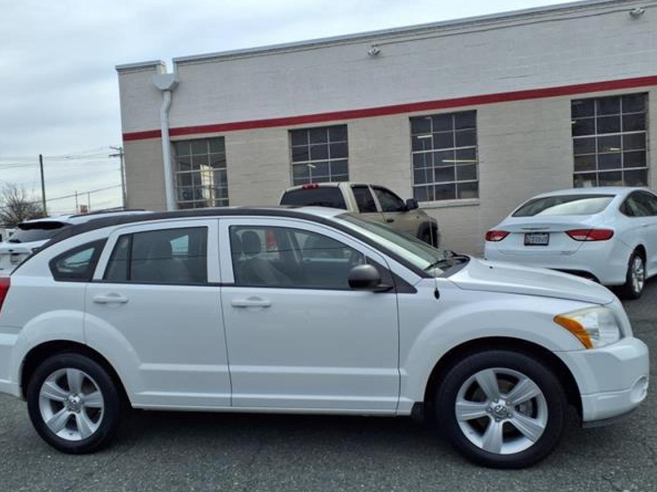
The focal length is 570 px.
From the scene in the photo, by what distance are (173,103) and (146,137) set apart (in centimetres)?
115

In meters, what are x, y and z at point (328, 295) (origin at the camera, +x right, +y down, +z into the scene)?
(0.00, 0.31, 3.53)

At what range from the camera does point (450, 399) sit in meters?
3.35

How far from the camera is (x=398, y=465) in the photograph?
347 centimetres

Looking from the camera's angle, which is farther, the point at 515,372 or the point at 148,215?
the point at 148,215

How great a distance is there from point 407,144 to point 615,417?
9.94 m

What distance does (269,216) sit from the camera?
3818 millimetres

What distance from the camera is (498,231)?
7.48 meters

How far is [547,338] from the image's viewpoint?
3.25 m

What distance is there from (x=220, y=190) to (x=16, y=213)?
2935 inches

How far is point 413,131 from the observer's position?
41.9ft

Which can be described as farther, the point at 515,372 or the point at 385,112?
the point at 385,112

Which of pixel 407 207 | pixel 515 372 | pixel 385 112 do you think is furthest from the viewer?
pixel 385 112

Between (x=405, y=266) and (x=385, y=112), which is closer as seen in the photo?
(x=405, y=266)

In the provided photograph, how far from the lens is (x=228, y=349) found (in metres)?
3.63

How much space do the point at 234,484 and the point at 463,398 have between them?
57.0 inches

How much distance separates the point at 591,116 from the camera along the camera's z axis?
38.8ft

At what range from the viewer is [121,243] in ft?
13.0

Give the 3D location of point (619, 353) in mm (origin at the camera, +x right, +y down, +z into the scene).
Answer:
(1661, 614, 3263)

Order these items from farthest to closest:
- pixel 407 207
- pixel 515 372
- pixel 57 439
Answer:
1. pixel 407 207
2. pixel 57 439
3. pixel 515 372

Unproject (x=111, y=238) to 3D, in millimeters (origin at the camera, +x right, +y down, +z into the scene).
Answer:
(-1526, -56, 3970)

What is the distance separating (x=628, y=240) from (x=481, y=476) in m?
4.98

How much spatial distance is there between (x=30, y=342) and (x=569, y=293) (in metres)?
3.53
